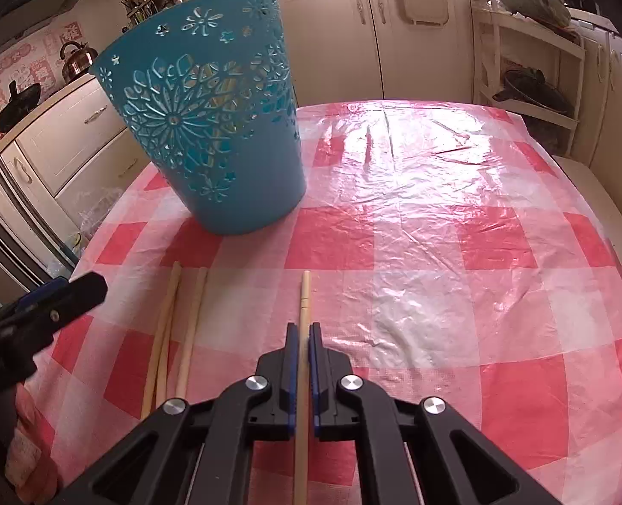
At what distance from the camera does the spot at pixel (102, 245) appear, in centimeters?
About 23 cm
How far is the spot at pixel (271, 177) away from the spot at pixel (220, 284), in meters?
About 0.08 m
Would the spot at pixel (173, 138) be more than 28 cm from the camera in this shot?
No
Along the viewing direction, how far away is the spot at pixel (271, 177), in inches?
About 7 in
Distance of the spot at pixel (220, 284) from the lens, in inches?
About 6 in
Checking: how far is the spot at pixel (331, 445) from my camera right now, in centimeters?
About 9 cm
